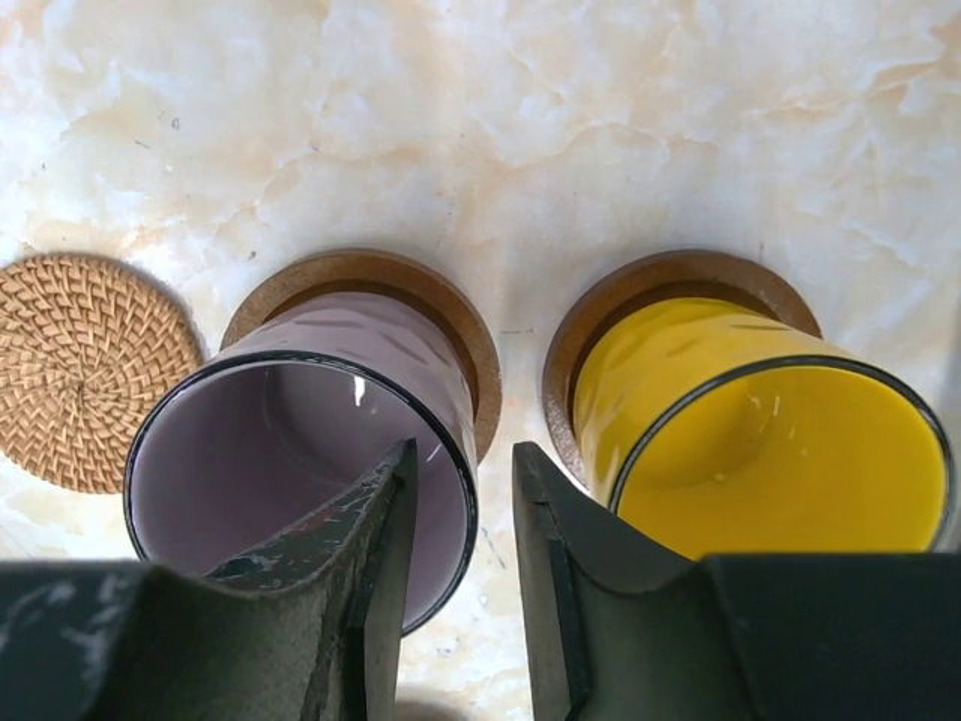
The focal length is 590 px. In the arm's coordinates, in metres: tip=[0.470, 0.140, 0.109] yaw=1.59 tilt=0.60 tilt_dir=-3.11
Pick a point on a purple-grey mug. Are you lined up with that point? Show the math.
Purple-grey mug: pixel (262, 436)
Spot straight below the gripper: (465, 445)
Gap right in the picture: about -0.075 m
Gap up in the picture: about -0.025 m
Picture right, in the arm's axes = (cos(yaw), sin(yaw)) = (cos(1.59), sin(1.59)) = (-0.019, 1.000)
Picture up, in the arm's axes = (-sin(yaw), cos(yaw)) = (-1.000, -0.019)
Move = gap right * picture right + gap up * picture up = -0.075 * (-0.019, 1.000) + (-0.025) * (-1.000, -0.019) = (0.026, -0.075) m
Target = tip + move = (0.470, 0.140) + (0.026, -0.075) = (0.496, 0.065) m
Distance to move = sqrt(0.026^2 + (-0.075)^2) = 0.079 m
Lined up (within 0.02 m)? 0.079 >= 0.02, so no
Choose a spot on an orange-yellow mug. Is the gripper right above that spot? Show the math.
Orange-yellow mug: pixel (732, 434)
Spot straight below the gripper: (465, 445)
Gap right in the picture: about 0.103 m
Gap up in the picture: about -0.026 m
Picture right, in the arm's axes = (cos(yaw), sin(yaw)) = (cos(1.59), sin(1.59)) = (-0.019, 1.000)
Picture up, in the arm's axes = (-sin(yaw), cos(yaw)) = (-1.000, -0.019)
Move = gap right * picture right + gap up * picture up = 0.103 * (-0.019, 1.000) + (-0.026) * (-1.000, -0.019) = (0.024, 0.103) m
Target = tip + move = (0.470, 0.140) + (0.024, 0.103) = (0.494, 0.243) m
Distance to move = sqrt(0.024^2 + 0.103^2) = 0.106 m
Lined up (within 0.02 m)? 0.106 >= 0.02, so no
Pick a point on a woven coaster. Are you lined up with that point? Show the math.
Woven coaster: pixel (95, 344)
Spot straight below the gripper: (465, 445)
Gap right in the picture: about -0.144 m
Gap up in the picture: about 0.005 m
Picture right, in the arm's axes = (cos(yaw), sin(yaw)) = (cos(1.59), sin(1.59)) = (-0.019, 1.000)
Picture up, in the arm's axes = (-sin(yaw), cos(yaw)) = (-1.000, -0.019)
Move = gap right * picture right + gap up * picture up = -0.144 * (-0.019, 1.000) + 0.005 * (-1.000, -0.019) = (-0.002, -0.144) m
Target = tip + move = (0.470, 0.140) + (-0.002, -0.144) = (0.468, -0.004) m
Distance to move = sqrt((-0.002)^2 + (-0.144)^2) = 0.144 m
Lined up (within 0.02 m)? 0.144 >= 0.02, so no
